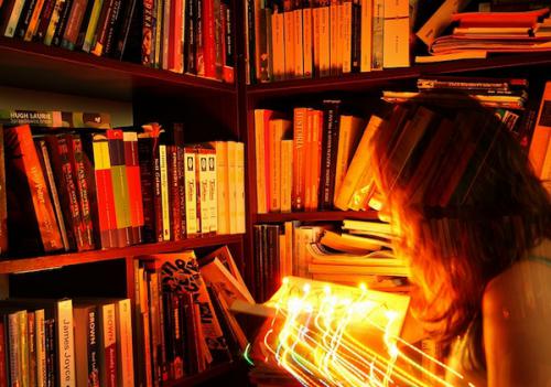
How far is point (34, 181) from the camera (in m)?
1.486
